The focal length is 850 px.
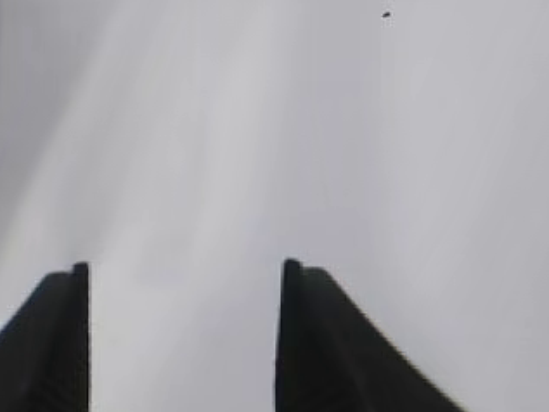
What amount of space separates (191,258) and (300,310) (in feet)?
1.027

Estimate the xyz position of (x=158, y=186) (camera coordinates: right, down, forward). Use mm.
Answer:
(-57, -10, 415)

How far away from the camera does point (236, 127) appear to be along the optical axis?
0.425 metres

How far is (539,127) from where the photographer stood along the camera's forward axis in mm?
452

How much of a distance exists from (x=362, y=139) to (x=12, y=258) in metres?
0.183

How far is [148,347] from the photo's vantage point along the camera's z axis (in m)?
0.408

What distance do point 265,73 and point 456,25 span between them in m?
0.104

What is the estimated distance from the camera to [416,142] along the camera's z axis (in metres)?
0.440

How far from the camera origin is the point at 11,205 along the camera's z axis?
0.403m

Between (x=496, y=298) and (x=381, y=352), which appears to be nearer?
(x=381, y=352)

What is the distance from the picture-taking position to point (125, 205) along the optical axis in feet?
1.352

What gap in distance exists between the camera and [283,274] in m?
0.418

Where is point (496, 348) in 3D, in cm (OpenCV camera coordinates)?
(10.7, 6.9, 43.7)

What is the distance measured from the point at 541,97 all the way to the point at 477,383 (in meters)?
0.149

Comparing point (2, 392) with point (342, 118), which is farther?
point (342, 118)

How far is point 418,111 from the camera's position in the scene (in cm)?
44.2

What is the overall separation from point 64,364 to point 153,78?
33.5 centimetres

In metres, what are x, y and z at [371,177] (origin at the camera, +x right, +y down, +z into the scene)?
(0.048, -0.015, 0.434)

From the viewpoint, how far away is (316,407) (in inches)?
3.92

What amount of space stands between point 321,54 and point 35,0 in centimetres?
14.8

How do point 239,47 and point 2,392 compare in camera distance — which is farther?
point 239,47
